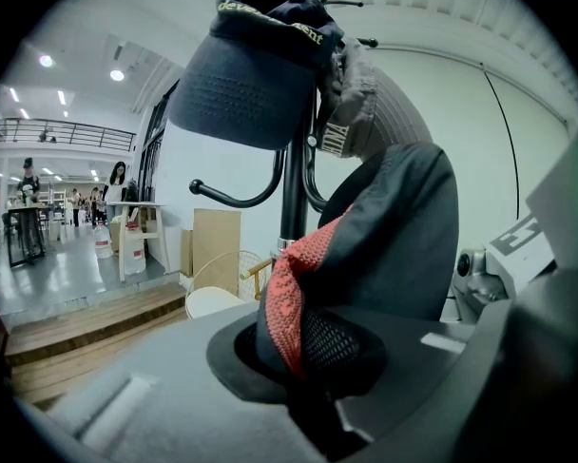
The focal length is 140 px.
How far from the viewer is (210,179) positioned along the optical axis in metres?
1.144

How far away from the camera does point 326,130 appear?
139 mm

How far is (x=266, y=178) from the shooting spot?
899mm

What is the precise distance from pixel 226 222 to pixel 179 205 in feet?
2.705

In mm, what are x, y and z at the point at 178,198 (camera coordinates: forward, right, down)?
(1376, -1258, -370)

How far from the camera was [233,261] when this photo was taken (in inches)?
41.97

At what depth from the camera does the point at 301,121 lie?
0.131 m

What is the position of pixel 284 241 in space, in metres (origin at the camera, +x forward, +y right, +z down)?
(0.165, -0.005, 0.012)

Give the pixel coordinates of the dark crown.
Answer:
(393, 239)

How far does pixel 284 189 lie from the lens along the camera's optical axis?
160mm

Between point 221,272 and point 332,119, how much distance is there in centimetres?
125.1

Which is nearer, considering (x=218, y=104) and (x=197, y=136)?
(x=218, y=104)

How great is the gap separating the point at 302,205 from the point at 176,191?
6.124ft

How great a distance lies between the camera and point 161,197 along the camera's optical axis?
1.585 meters

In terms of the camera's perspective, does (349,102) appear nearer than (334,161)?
Yes

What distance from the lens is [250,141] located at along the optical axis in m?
0.090

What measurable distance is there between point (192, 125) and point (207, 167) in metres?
1.386

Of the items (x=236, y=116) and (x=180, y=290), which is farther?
(x=180, y=290)
